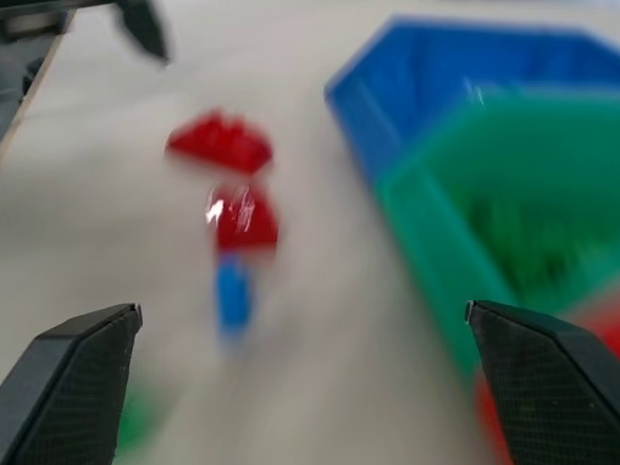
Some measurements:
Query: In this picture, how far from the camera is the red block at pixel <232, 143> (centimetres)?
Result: Looks like 29.1 centimetres.
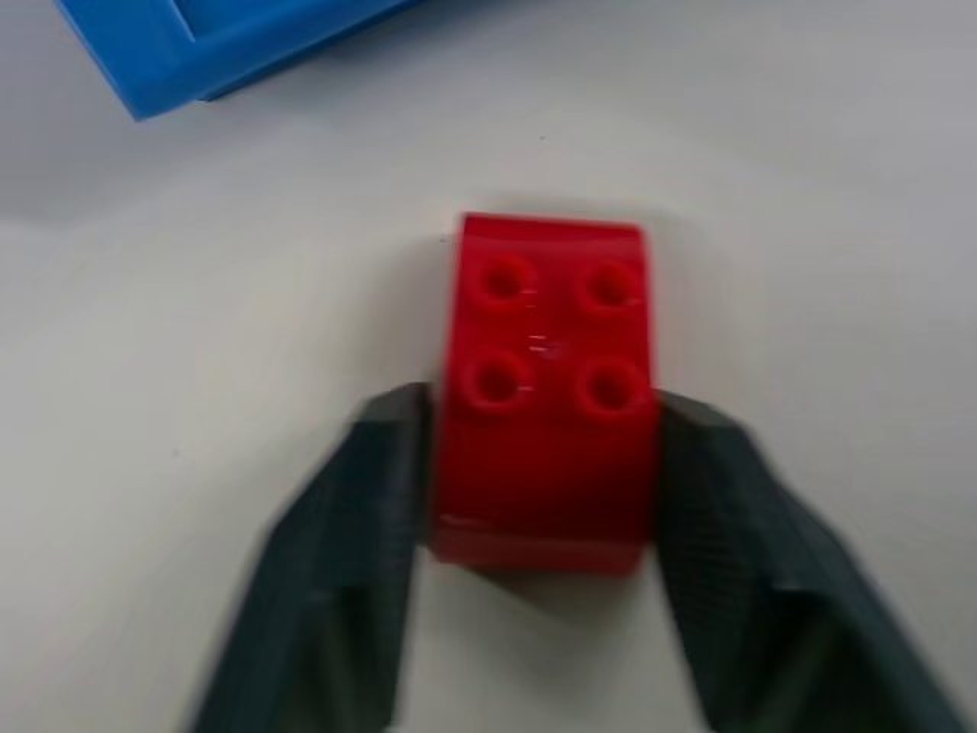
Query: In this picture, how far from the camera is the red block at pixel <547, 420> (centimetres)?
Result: Looks like 8.7 centimetres.
